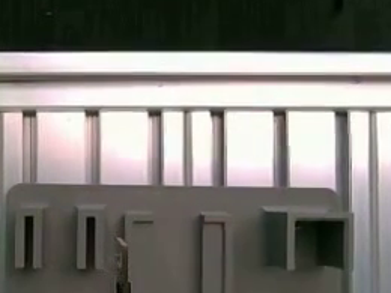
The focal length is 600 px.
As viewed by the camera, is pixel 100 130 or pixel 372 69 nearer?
pixel 100 130

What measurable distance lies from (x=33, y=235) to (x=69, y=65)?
108mm

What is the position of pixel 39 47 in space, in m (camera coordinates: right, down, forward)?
(-0.305, -0.196, 1.154)

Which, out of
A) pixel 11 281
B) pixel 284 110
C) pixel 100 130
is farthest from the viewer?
pixel 284 110

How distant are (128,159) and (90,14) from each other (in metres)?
0.86

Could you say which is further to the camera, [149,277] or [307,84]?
[307,84]

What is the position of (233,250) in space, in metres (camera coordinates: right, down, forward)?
(0.022, 0.064, 0.371)

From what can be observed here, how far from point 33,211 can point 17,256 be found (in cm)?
2.8

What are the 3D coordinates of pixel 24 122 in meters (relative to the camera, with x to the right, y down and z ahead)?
(-0.106, -0.015, 0.364)

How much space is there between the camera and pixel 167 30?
3.949 feet

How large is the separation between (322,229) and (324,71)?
0.327ft

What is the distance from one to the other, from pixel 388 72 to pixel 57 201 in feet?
0.73

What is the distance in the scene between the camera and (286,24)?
1.25m

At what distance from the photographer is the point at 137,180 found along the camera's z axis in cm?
37.1

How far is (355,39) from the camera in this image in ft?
4.18

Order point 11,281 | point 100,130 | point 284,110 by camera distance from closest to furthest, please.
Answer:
point 11,281 → point 100,130 → point 284,110

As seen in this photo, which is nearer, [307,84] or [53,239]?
[53,239]

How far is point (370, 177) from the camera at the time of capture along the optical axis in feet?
1.32

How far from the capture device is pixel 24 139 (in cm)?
36.3

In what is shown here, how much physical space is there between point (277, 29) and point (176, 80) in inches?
35.35

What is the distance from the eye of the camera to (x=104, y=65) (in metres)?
0.37

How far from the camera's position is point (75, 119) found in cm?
36.8

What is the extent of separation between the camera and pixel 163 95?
0.38 metres
